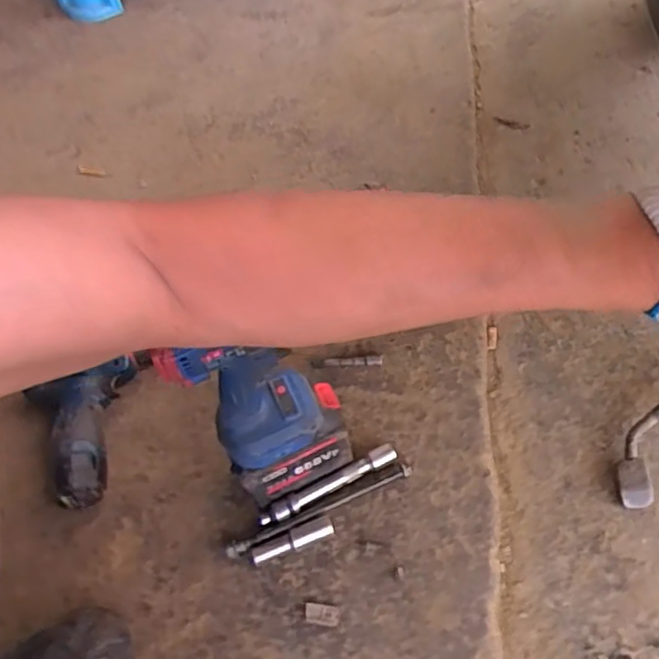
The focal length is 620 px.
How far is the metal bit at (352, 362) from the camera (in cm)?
71.5
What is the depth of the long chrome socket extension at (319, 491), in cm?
62.7
